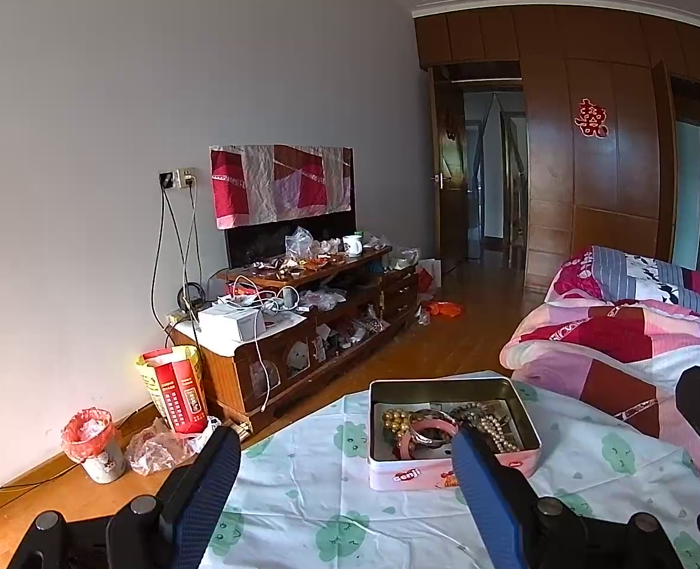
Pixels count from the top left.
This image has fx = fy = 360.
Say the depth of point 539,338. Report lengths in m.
0.93 m
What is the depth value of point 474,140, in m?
4.01 m
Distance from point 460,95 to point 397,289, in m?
2.77 m
